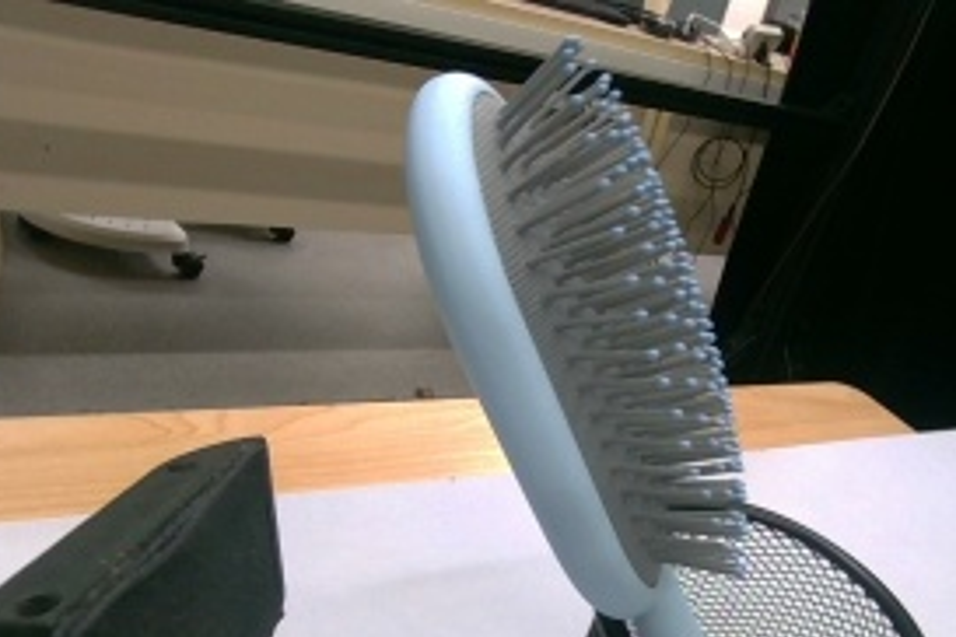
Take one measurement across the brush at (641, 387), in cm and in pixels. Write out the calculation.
Actual size ~ 4.3 cm
Edges: (500, 444), (718, 357)
Size in the image = sqrt((718 - 500)**2 + (444 - 357)**2) = 235 px
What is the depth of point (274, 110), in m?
1.190
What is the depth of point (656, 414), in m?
0.135
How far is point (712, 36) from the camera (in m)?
1.551
